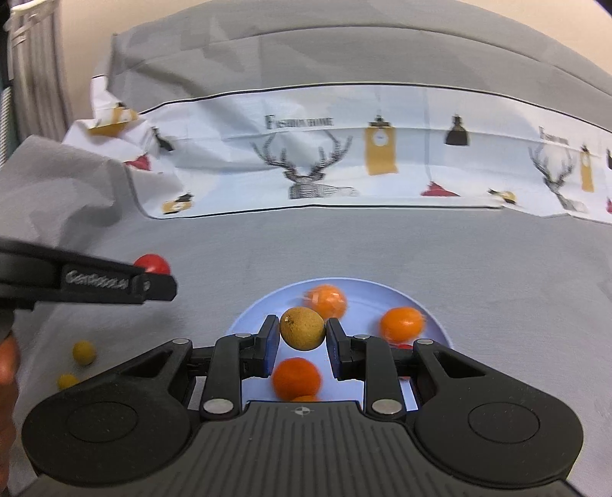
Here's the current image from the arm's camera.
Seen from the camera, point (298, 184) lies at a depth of 20.4 inches.
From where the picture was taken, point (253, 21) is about 16.2 inches away.
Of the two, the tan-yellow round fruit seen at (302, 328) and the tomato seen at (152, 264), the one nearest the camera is the tan-yellow round fruit.
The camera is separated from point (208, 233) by 16.2 inches.
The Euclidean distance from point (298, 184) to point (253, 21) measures 13.9 inches.
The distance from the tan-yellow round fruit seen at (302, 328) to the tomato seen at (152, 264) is 4.7 inches.
